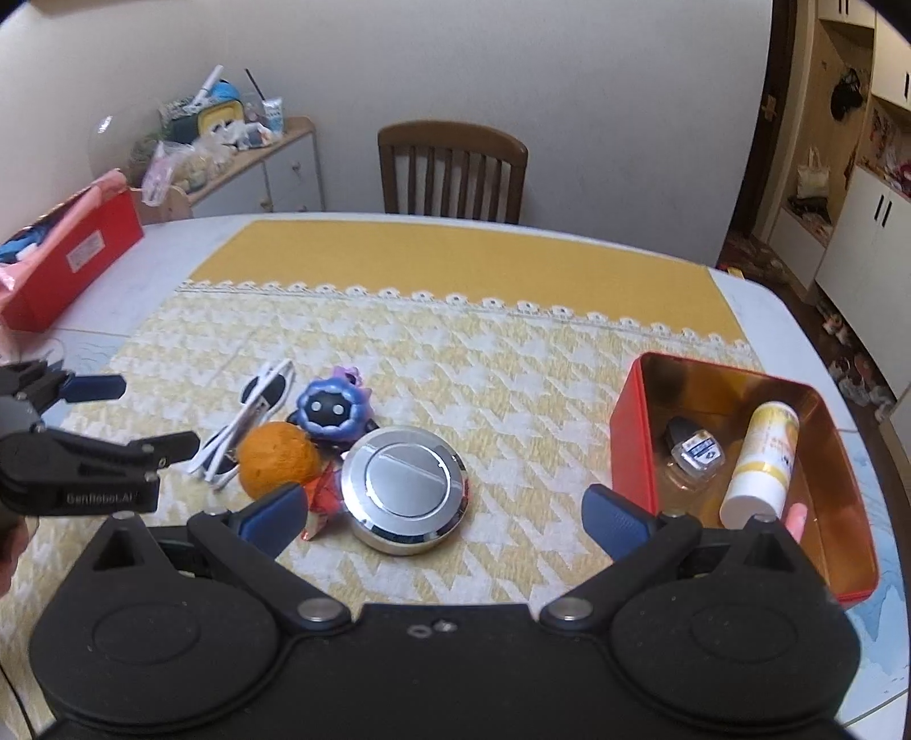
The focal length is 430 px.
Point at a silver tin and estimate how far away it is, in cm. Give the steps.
Location: (406, 488)
Endpoints: (343, 500), (468, 479)
Apparent size = √((468 − 343)² + (500 − 479)²) = 127 px
Real size ≈ 7.3 cm
Depth = focal length × real size ÷ apparent size = 430 × 7.3 ÷ 127 = 24.7 cm
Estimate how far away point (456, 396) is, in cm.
32.3
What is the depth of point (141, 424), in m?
0.297
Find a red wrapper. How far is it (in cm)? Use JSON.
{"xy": [322, 496], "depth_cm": 21.9}
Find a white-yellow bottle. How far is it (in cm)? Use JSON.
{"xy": [760, 463], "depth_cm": 21.5}
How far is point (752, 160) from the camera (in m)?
1.958
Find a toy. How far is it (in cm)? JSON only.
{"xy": [335, 410], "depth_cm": 25.9}
